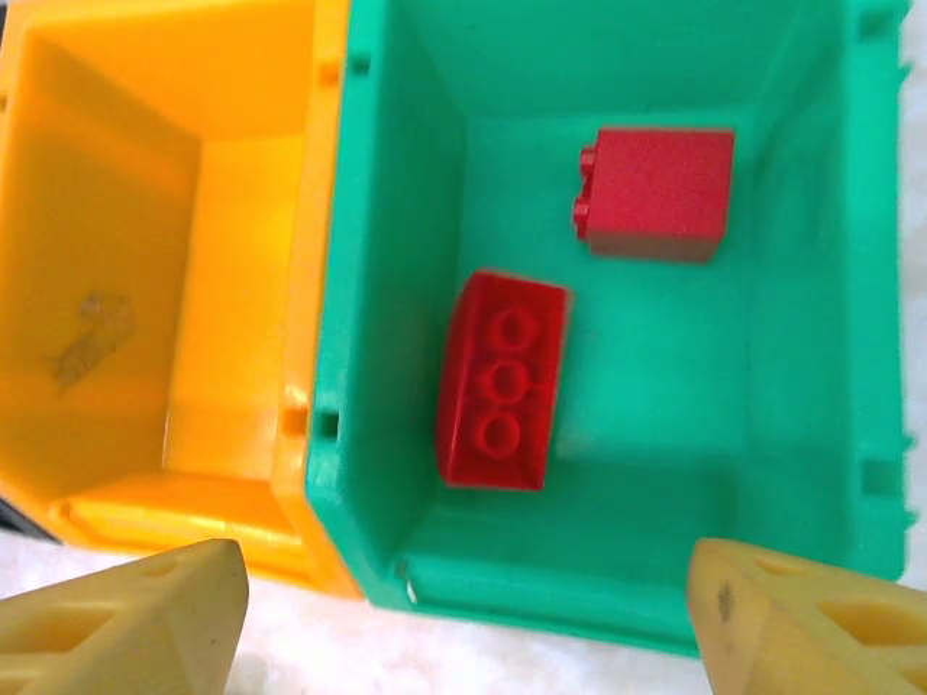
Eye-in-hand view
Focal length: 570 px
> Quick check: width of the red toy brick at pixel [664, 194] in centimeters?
4
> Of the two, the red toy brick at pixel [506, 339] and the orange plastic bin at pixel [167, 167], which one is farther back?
orange plastic bin
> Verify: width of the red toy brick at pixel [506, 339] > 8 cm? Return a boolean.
False
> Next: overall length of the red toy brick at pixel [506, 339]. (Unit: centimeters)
6
